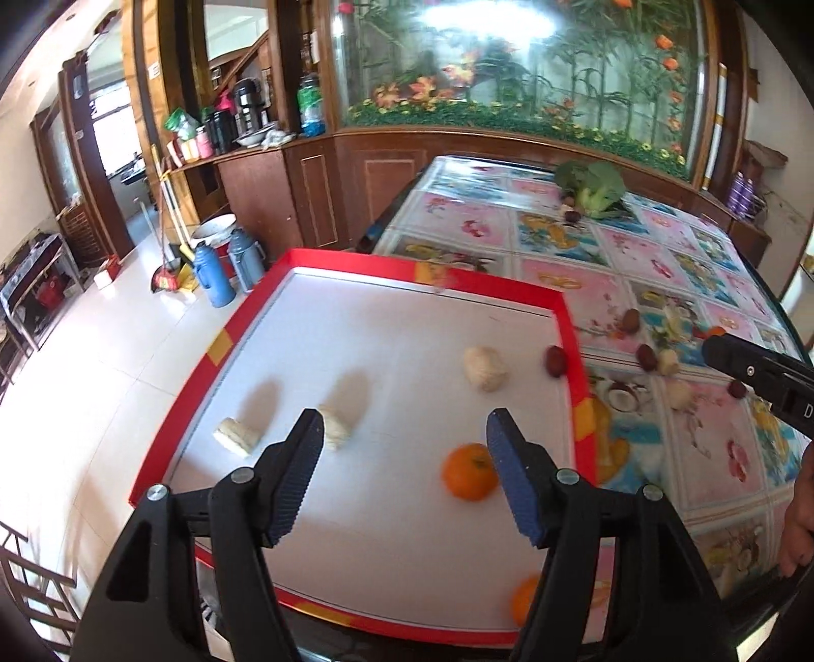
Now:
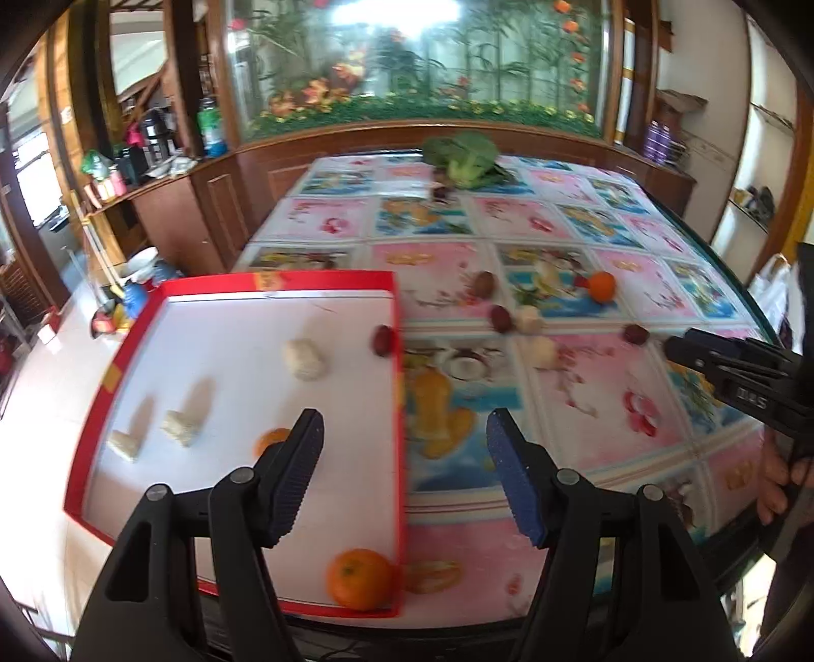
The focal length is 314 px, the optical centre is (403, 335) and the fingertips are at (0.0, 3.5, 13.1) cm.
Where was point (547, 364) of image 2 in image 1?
[681, 406]
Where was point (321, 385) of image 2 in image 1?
[499, 398]
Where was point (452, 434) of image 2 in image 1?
[613, 462]
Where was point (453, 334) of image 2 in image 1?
[607, 364]
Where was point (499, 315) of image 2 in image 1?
[647, 354]
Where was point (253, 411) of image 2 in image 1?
[425, 418]
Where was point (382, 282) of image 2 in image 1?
[550, 301]
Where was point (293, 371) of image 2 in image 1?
[479, 380]
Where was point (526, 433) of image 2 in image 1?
[663, 466]
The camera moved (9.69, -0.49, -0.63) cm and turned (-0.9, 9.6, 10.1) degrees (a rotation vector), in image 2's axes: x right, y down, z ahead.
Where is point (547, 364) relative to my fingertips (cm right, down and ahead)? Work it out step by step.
Match in image 1: (681, 406)
Lens distortion: too large to triangulate
Estimated depth ≈ 22.8 cm
Right of the camera ≈ 11.4 cm
Down from the camera ≈ 2.3 cm
Offset = (right, down, depth) − fingertips = (11.4, 2.3, 22.8) − (0.0, 3.5, 13.1) = (11.4, -1.2, 9.7) cm
If I closed now, would that point be between the fingertips? no
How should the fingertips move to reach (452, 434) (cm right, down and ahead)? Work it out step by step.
Match in image 1: (613, 462)
Lens distortion: too large to triangulate
Estimated depth ≈ 19.9 cm
Right of the camera ≈ 3.2 cm
Down from the camera ≈ 6.6 cm
Offset = (right, down, depth) − fingertips = (3.2, 6.6, 19.9) − (0.0, 3.5, 13.1) = (3.2, 3.1, 6.8) cm
If I closed now, would that point be between the fingertips? no
